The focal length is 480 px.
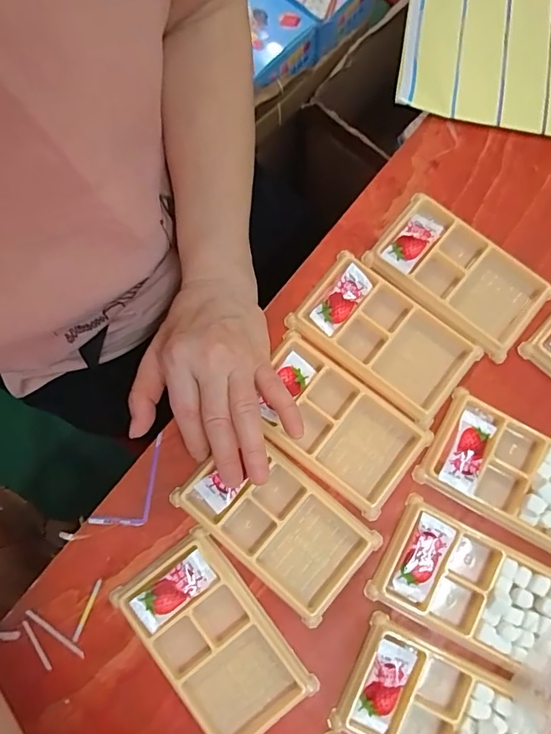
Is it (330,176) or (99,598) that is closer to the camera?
(99,598)

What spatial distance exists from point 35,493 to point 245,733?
86.8 centimetres

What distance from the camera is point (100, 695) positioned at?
0.317 metres

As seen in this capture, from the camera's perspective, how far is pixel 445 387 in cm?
36.4

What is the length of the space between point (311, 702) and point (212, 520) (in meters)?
0.142

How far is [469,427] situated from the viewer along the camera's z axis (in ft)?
1.152

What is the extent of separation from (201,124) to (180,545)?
0.305m

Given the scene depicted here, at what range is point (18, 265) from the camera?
252mm

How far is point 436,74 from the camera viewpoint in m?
0.440

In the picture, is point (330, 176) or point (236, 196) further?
point (330, 176)

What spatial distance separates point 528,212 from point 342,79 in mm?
848

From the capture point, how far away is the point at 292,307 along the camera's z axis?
39.1 cm

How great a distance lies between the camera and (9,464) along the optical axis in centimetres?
102.6

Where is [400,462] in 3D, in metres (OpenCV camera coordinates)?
(0.094, 0.073, 0.350)

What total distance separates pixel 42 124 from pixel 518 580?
0.391 m

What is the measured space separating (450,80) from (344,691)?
1.677 ft

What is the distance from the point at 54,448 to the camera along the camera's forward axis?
1089 millimetres

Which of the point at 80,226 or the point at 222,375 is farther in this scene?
the point at 222,375

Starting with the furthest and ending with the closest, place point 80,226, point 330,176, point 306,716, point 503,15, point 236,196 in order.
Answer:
point 330,176
point 503,15
point 236,196
point 306,716
point 80,226

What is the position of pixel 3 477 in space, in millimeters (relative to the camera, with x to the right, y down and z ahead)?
(-576, 237, 1004)

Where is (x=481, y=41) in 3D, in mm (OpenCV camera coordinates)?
(192, -300, 461)

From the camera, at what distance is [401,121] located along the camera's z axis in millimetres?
1050

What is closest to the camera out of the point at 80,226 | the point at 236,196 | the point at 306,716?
the point at 80,226
